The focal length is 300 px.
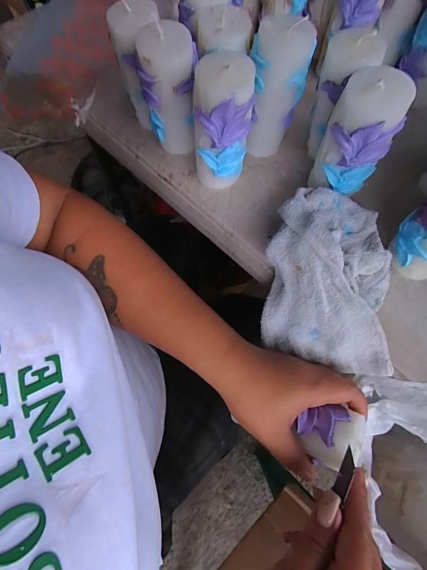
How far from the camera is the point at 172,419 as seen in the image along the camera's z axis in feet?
1.109

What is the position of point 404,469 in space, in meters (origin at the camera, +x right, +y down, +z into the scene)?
(0.287, 0.277, 0.453)

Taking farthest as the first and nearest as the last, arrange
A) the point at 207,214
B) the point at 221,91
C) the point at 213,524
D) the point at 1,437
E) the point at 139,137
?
the point at 213,524 > the point at 139,137 > the point at 207,214 > the point at 221,91 > the point at 1,437

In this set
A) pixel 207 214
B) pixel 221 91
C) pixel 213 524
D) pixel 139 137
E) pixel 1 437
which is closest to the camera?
pixel 1 437

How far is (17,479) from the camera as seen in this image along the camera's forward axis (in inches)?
5.40

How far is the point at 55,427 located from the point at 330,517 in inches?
6.97

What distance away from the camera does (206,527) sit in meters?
0.810

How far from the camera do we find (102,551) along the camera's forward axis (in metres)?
0.140

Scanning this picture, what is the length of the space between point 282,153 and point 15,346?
1.033ft

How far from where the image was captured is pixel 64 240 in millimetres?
243

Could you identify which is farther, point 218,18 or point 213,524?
point 213,524

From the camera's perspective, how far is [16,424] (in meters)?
0.145

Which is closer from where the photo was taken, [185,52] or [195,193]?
[185,52]

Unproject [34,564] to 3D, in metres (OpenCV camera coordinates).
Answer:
(-0.074, 0.116, 0.124)

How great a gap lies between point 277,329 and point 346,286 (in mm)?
76

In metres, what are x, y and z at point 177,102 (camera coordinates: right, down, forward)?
(-0.033, -0.167, 0.276)

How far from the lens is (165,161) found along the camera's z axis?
34.5 centimetres

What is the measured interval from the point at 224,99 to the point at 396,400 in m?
0.290

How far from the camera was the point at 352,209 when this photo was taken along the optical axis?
27.2 centimetres

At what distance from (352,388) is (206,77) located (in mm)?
273

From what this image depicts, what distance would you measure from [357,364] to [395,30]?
1.225 ft

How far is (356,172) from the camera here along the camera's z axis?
0.261 metres

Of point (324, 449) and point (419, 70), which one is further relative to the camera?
point (419, 70)
